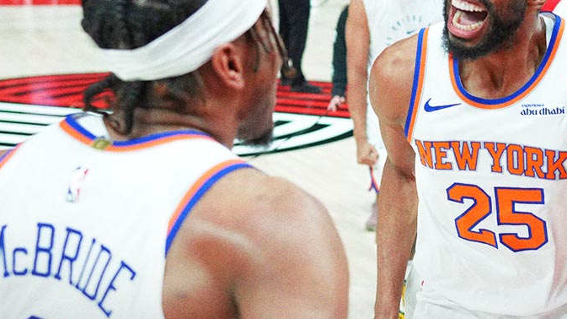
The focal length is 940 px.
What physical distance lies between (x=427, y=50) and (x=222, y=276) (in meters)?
1.29

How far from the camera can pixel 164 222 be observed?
1222mm

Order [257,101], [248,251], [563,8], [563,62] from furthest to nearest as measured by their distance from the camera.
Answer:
1. [563,8]
2. [563,62]
3. [257,101]
4. [248,251]

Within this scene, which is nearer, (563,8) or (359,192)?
(563,8)

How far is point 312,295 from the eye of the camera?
3.75 feet

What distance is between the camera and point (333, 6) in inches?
606

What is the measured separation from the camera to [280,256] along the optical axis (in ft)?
3.78

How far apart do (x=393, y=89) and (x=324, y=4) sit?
1349 cm

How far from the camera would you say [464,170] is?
2.20m

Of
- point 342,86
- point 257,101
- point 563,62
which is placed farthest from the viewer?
point 342,86

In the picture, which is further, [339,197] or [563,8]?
[339,197]

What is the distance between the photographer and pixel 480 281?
2245 millimetres

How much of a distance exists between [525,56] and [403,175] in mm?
504

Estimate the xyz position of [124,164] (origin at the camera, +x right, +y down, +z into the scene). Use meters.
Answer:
(-0.22, 0.01, 1.30)

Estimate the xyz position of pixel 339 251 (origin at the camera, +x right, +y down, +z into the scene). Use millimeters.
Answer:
(71, 115, 1186)

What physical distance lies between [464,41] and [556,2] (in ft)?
32.4

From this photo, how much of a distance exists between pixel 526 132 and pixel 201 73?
1036mm

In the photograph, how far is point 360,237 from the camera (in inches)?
203

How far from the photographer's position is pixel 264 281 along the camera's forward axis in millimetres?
1150

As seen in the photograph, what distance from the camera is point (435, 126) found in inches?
87.4

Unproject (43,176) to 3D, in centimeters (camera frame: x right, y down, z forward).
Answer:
(-33, 2, 133)

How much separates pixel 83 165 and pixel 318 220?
35cm

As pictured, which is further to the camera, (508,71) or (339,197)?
(339,197)
